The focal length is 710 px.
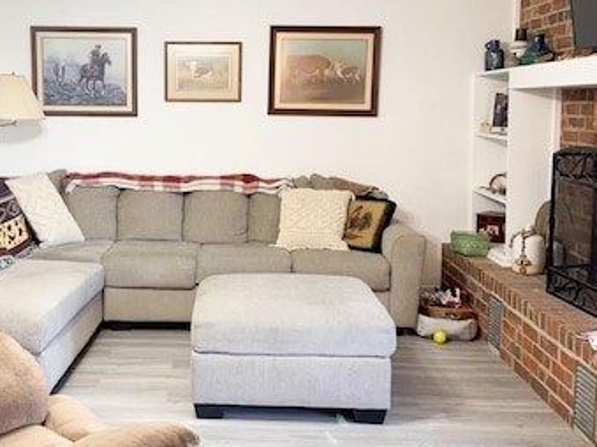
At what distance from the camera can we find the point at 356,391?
316 cm

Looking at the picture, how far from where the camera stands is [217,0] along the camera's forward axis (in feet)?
15.8

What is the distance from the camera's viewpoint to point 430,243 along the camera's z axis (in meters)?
5.21

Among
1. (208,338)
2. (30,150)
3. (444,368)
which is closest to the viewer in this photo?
(208,338)

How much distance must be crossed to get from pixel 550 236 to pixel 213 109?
2.31m

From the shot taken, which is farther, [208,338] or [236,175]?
[236,175]

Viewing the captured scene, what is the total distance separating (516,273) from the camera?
4.27 m

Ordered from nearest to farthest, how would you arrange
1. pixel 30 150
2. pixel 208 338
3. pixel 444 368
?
pixel 208 338, pixel 444 368, pixel 30 150

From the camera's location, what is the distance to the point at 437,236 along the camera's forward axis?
5.22m

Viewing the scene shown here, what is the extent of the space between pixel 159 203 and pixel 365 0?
6.51 ft

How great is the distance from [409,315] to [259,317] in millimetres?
1490

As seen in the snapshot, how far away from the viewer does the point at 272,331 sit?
10.2 feet

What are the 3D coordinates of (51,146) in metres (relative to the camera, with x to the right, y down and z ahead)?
(-1.75, -0.54, 4.89)

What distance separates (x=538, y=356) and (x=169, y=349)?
1.91 meters

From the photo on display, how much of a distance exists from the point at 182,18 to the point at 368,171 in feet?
5.57

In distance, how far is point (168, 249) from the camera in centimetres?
442

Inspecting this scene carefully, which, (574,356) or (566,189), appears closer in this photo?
(574,356)

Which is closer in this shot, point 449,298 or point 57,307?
point 57,307

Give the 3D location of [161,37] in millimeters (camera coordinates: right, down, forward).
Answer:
(-961, -1301, 4841)

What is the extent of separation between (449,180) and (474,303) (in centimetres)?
100

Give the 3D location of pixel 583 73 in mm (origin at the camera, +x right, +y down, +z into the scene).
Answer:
(1332, -716, 3484)

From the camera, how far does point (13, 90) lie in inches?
169

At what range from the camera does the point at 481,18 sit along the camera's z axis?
4989 millimetres
